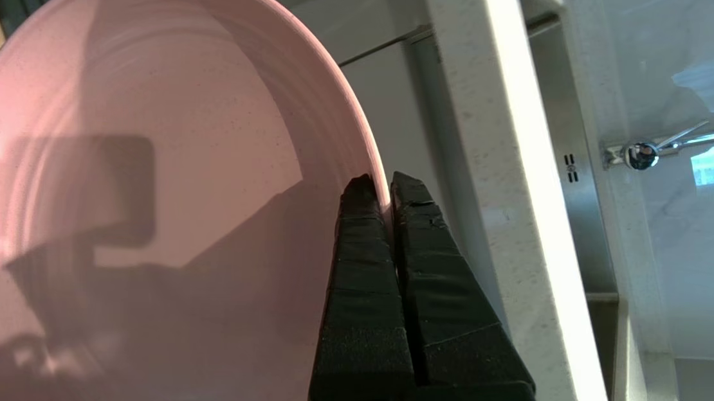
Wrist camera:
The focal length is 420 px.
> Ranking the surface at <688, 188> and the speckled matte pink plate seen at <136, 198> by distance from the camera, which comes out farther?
surface at <688, 188>
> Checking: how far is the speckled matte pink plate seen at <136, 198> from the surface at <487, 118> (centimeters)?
21.8
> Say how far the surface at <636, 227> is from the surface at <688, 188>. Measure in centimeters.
10.4
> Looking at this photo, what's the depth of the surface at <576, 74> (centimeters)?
72.3
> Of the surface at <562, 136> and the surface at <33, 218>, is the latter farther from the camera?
No.
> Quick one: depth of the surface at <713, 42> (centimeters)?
63.9
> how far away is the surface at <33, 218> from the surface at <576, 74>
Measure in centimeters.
78.4
